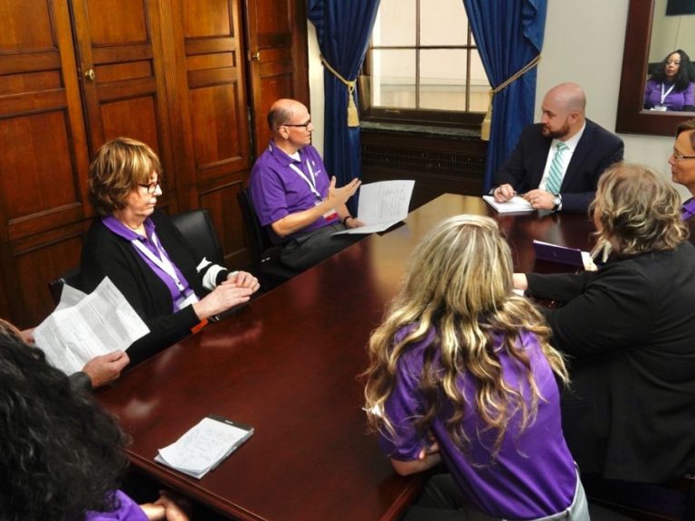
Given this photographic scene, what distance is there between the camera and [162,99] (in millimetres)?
3388

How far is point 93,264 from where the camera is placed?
6.45 feet

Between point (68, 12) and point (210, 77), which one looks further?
point (210, 77)

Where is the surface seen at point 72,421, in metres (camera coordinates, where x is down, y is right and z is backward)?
(0.24, -0.41, -0.93)

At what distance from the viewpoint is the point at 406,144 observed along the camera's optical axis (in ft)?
14.2

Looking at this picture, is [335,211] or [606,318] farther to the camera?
[335,211]

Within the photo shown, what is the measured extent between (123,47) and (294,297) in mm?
1876

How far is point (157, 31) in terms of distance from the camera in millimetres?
3279

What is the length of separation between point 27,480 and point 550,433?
0.91m

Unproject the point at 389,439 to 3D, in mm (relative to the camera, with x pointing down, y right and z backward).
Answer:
(334, 78, -1187)

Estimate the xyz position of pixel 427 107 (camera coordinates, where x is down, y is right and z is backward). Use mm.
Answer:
(-1057, 550, -4388)

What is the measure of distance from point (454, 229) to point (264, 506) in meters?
0.62

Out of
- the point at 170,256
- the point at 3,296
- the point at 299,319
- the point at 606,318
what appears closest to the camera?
the point at 606,318

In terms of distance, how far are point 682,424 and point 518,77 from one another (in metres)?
2.56

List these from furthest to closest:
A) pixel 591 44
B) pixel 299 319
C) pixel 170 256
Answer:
pixel 591 44
pixel 170 256
pixel 299 319

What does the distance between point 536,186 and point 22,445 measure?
9.14 ft

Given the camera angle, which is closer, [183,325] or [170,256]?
[183,325]

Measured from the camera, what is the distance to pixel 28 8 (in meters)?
2.71

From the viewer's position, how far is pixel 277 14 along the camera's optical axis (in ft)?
13.3

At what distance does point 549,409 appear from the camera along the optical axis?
1.21 metres

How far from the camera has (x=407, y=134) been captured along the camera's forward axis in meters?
4.29

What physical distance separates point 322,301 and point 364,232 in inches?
29.6

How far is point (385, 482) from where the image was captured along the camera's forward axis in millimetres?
1221
